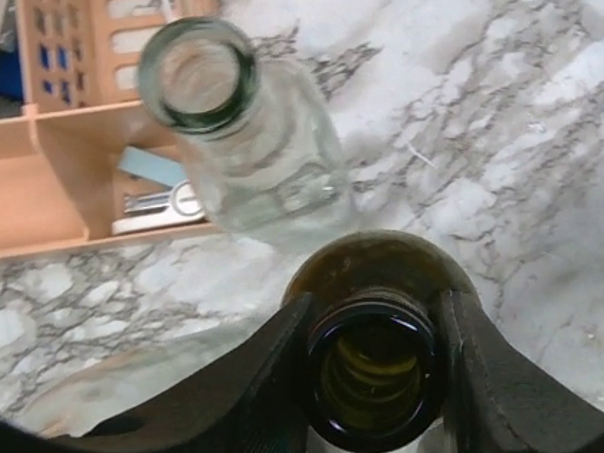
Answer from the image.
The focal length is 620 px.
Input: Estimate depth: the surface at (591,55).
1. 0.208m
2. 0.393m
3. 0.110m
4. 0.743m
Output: 2.
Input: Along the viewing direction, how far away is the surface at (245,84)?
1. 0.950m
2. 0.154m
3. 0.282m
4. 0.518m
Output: 2.
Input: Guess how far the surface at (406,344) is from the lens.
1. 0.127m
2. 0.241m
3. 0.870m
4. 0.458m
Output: 1.
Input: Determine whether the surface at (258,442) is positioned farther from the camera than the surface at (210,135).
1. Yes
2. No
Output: 2.
